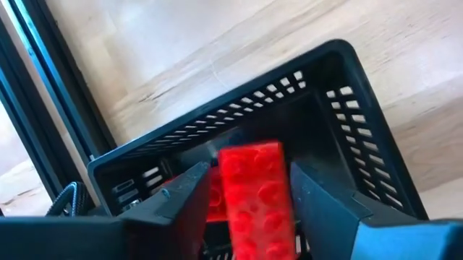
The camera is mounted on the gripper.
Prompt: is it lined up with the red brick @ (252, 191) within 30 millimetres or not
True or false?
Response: true

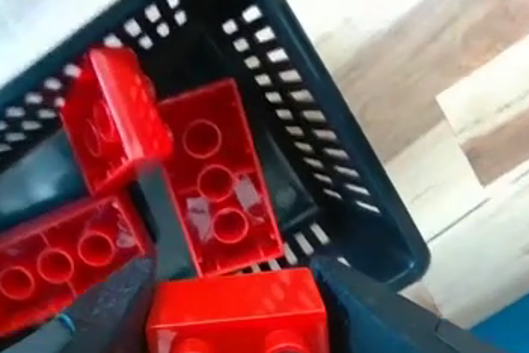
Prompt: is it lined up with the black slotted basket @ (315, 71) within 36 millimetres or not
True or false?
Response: false

